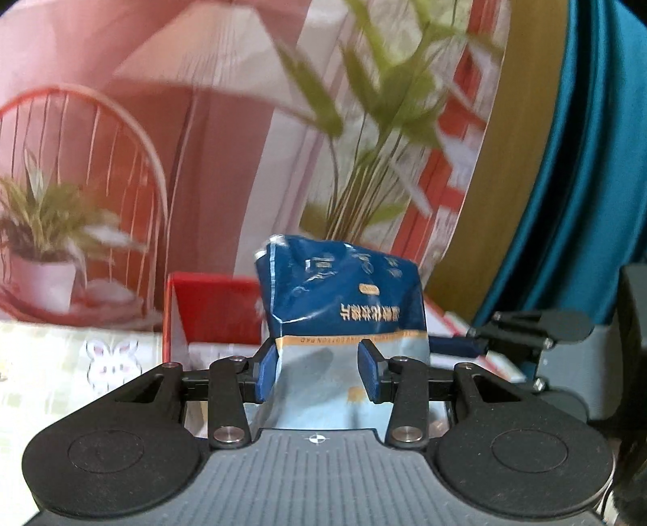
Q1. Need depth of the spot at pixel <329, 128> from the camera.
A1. The depth is 40.5 centimetres.

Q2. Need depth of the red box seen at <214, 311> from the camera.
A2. The depth is 30.6 centimetres.

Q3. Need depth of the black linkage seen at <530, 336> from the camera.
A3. The depth is 16.9 centimetres.

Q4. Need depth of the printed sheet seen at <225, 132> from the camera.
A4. The depth is 35.1 centimetres.

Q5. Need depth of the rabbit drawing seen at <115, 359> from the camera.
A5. The depth is 30.1 centimetres.

